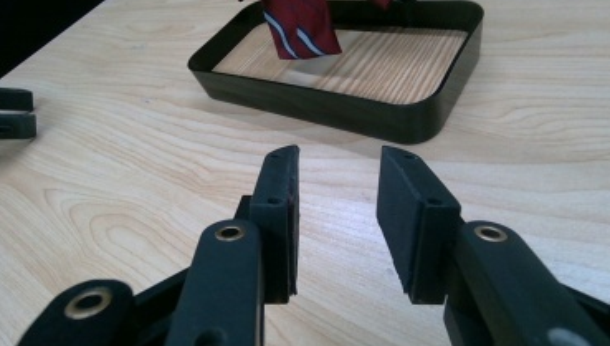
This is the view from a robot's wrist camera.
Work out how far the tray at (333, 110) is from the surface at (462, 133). 7.3 cm
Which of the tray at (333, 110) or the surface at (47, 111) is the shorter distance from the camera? The tray at (333, 110)
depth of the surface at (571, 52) 20.3 cm
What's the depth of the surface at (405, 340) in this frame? 14.3 cm
